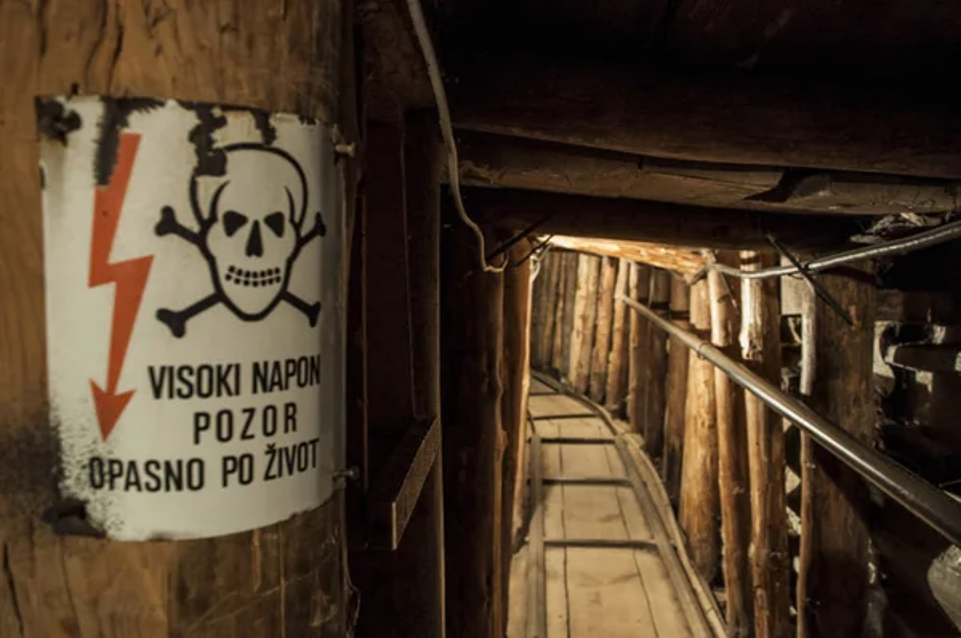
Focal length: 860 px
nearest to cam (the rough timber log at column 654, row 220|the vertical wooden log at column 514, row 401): The rough timber log
